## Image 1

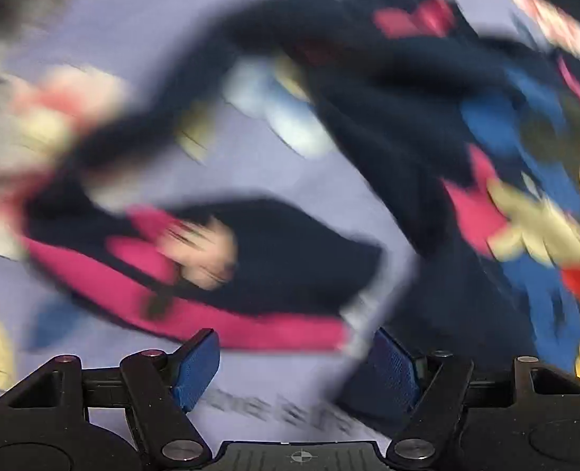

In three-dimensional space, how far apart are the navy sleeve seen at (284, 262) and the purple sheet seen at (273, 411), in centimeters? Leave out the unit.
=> 7.7
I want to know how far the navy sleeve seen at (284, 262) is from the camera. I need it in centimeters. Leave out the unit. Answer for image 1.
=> 20.9
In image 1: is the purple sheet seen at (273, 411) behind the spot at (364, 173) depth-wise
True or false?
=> false
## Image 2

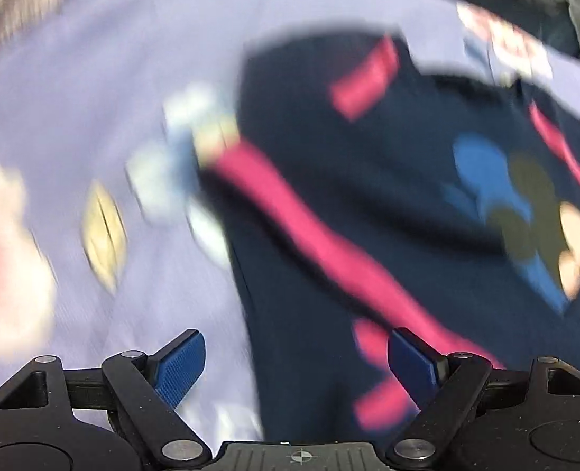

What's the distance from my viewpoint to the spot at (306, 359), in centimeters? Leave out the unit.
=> 20.1
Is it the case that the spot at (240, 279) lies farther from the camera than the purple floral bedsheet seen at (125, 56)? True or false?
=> false
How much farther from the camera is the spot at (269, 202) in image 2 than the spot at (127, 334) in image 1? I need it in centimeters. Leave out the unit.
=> 5.6
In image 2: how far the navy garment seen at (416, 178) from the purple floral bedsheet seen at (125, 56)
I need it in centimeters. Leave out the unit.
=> 25.7
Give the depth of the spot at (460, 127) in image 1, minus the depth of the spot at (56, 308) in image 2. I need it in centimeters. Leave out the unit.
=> 8.0
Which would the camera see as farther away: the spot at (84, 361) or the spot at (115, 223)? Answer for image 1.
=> spot at (115, 223)
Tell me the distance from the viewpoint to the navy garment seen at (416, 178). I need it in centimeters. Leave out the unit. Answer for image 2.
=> 27.5
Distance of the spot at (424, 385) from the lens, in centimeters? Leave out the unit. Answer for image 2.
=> 10.5
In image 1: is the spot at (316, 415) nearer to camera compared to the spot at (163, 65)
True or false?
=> true
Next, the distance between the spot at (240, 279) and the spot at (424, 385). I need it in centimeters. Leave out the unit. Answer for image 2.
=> 13.4
